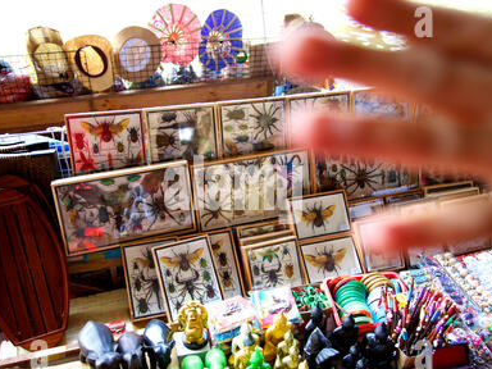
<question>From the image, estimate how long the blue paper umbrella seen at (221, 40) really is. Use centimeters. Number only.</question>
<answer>30</answer>
